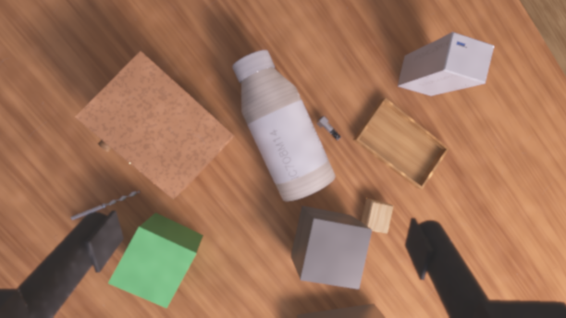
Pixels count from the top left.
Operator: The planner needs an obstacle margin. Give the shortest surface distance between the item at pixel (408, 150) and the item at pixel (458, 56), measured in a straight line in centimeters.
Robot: 1.9
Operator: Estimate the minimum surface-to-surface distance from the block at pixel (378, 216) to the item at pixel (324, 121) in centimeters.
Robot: 6.0
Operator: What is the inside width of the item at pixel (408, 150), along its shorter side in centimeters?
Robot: 4.2
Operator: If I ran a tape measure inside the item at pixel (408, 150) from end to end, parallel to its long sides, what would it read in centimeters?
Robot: 7.3
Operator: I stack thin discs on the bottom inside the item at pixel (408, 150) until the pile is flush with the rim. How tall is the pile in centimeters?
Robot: 0.8
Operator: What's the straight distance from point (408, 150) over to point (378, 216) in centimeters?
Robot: 6.8
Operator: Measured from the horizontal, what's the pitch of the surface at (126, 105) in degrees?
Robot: 0
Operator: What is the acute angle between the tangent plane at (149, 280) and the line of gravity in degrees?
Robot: 90
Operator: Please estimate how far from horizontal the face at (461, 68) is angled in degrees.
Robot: 1
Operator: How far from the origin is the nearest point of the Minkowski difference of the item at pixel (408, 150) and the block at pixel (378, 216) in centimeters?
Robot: 2.7
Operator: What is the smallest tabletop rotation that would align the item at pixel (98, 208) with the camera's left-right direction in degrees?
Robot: 22
